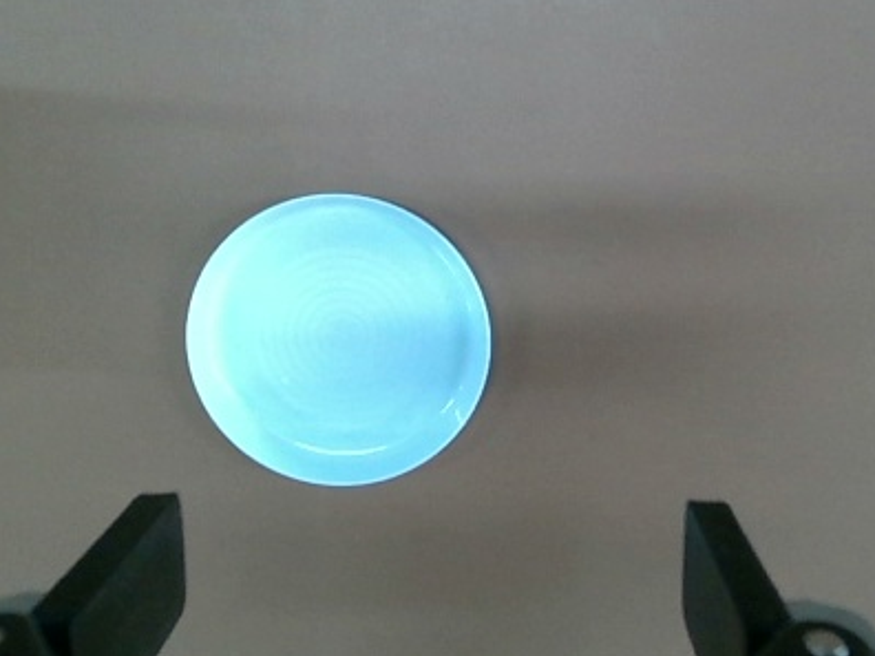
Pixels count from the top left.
approach-axis distance from the fingertips to the plate seen at (339,312)	14.6 in
the plate seen at (339,312) offset from gripper (L/R)	3.4 in left
